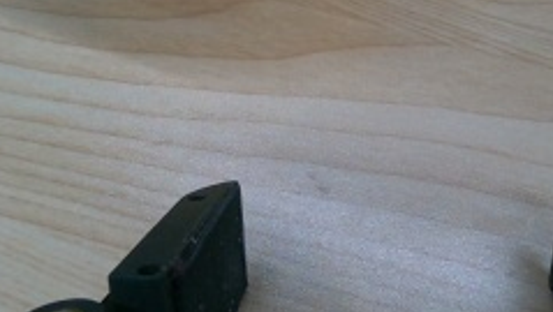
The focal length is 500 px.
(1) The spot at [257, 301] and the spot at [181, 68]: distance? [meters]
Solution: approximately 0.069 m
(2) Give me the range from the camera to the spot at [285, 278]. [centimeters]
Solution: approximately 10.5 cm
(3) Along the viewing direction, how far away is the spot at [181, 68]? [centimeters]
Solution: approximately 14.2 cm
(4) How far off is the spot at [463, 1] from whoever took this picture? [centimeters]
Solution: approximately 14.4 cm
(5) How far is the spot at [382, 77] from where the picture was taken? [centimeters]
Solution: approximately 13.2 cm
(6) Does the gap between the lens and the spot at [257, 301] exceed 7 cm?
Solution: yes
